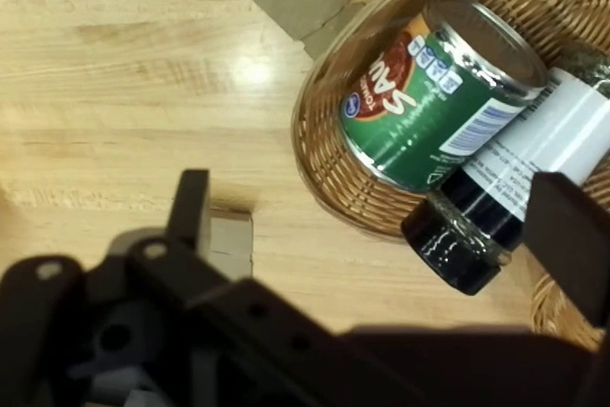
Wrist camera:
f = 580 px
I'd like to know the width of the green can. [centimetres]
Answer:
Around 6.1cm
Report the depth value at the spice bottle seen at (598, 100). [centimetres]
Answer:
Around 25.6cm
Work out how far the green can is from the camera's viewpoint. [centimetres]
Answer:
Around 24.2cm
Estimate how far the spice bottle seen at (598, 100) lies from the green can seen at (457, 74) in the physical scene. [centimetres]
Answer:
Around 6.9cm
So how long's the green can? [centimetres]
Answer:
Around 9.7cm
